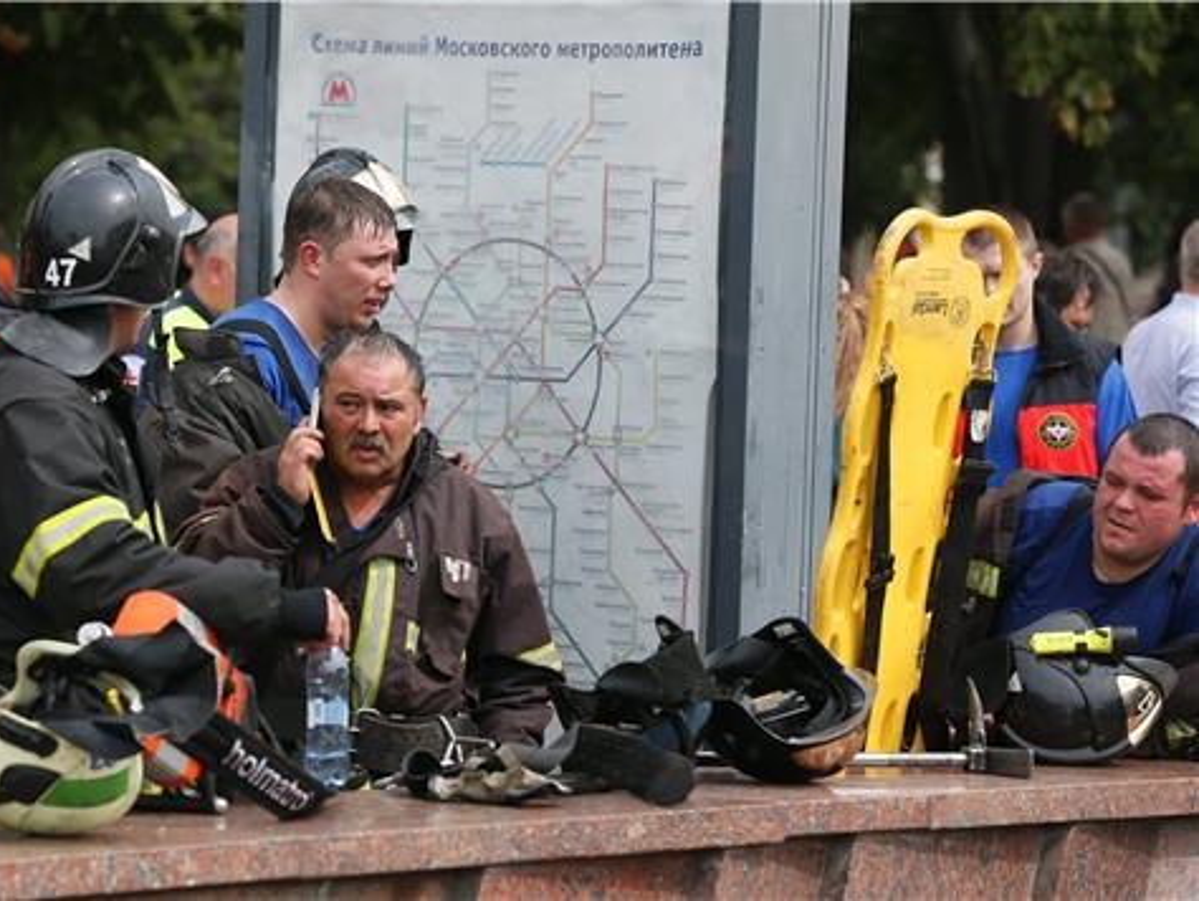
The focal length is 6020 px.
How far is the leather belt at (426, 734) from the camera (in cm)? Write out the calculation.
Edges: (353, 737), (481, 737)
Actual size: about 25.3 cm
Size in pixels = 481 - 353 = 128 px
Depth = focal length * actual size / size in pixels = 6020 * 25.3 / 128 = 1189.9 cm
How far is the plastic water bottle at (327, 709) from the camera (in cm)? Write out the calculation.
Edges: (330, 646), (330, 788)
Actual size: about 27.7 cm
Size in pixels = 788 - 646 = 142 px
Depth = focal length * actual size / size in pixels = 6020 * 27.7 / 142 = 1174.3 cm
